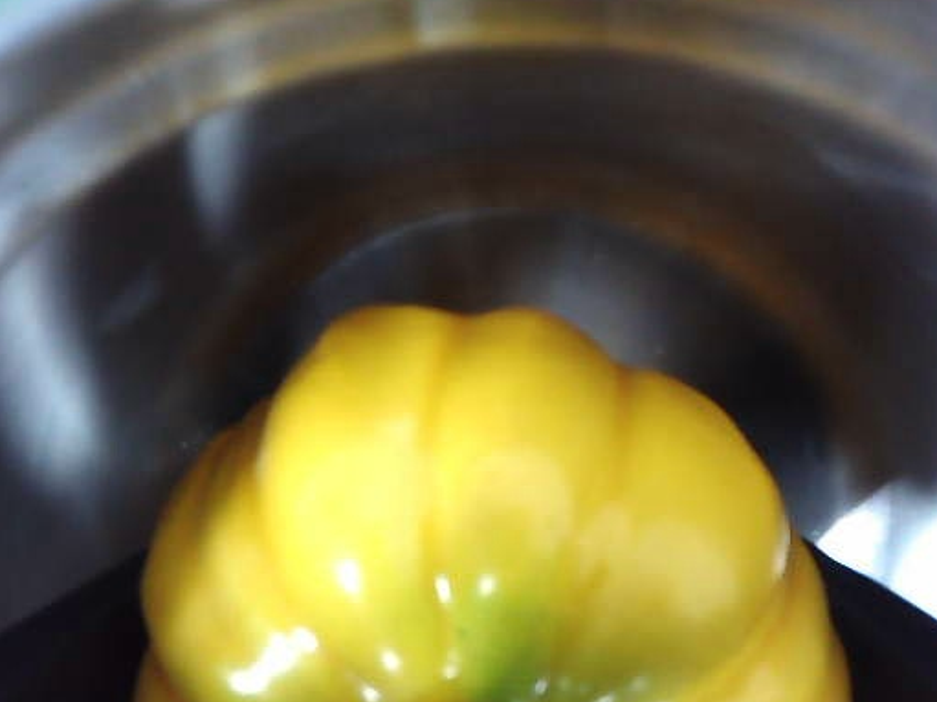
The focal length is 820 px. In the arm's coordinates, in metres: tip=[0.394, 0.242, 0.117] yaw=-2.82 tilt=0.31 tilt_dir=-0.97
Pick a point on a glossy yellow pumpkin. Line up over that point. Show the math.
Glossy yellow pumpkin: pixel (490, 556)
Where the gripper would land: (483, 549)
Offset right in the image ≈ 0.004 m
Offset up in the image ≈ 0.016 m
Image right, in the arm's axes = (cos(yaw), sin(yaw)) = (cos(-2.82), sin(-2.82)) = (-0.949, -0.316)
Image up, in the arm's axes = (-sin(yaw), cos(yaw)) = (0.316, -0.949)
Move = offset right × image right + offset up × image up = 0.004 × (-0.949, -0.316) + 0.016 × (0.316, -0.949) = (0.001, -0.016) m
Goal = tip + move = (0.394, 0.242) + (0.001, -0.016) = (0.395, 0.226) m
Distance to move = √(0.001² + (-0.016)²) = 0.016 m
Lined up before moving (within 0.02 m)? 0.016 < 0.02, so yes
